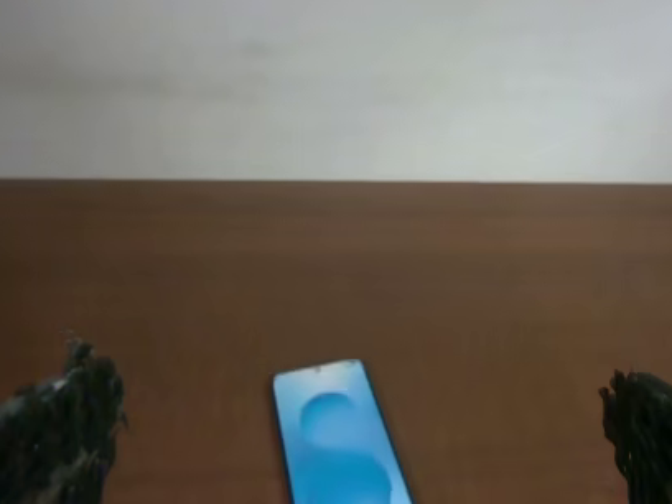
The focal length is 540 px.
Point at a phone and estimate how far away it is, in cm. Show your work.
Pixel: (343, 465)
Edge pixels: (286, 450), (386, 429)
Span in pixels = √((386 - 286)² + (450 - 429)²) = 102 px
True span ≈ 7.2 cm
Depth = focal length · true span / span in pixels = 540 · 7.2 / 102 = 38.1 cm
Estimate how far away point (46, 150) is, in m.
0.637
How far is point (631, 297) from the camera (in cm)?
53.7
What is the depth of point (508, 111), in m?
0.657
